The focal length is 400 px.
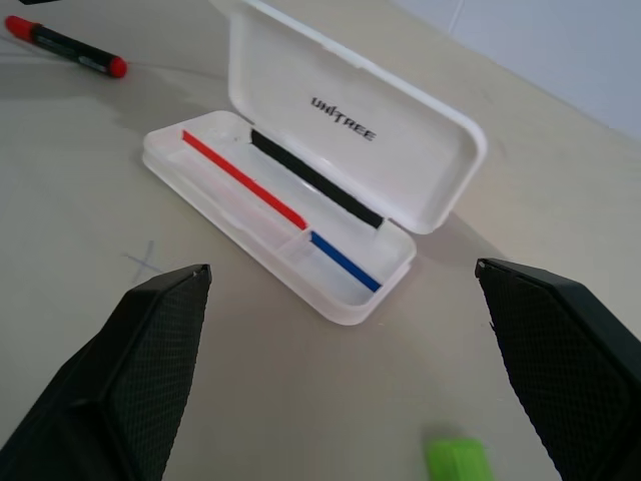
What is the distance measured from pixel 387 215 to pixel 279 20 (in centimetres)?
13.9

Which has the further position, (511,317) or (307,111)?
(307,111)

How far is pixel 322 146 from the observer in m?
0.28

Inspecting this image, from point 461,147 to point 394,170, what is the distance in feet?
0.15

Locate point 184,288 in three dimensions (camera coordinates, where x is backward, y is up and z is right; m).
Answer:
(-0.085, -0.010, -0.028)

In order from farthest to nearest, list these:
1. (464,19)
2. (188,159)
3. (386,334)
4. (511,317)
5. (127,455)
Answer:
(464,19)
(188,159)
(386,334)
(511,317)
(127,455)

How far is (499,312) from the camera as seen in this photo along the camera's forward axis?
9.2 centimetres

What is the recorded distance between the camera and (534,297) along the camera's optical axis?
7.7 centimetres

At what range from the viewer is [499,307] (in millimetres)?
92

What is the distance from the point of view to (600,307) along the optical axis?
69mm

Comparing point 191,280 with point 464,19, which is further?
point 464,19

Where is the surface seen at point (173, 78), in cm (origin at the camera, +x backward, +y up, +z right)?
(-38.7, 15.9, -13.9)

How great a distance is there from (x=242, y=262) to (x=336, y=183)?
0.280 ft

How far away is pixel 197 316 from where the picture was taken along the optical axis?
9.4cm

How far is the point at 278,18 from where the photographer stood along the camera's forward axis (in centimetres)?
23.9

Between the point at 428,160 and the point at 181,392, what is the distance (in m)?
0.19

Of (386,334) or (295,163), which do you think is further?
(295,163)

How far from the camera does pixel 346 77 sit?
23.2 cm

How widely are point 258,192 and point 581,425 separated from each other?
0.822 ft

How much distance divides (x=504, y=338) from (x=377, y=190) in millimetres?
183

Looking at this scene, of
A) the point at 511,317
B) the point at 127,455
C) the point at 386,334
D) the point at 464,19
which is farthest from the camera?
the point at 464,19

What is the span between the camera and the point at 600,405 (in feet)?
0.20

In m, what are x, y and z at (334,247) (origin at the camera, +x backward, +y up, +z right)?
(-0.271, -0.005, 0.013)
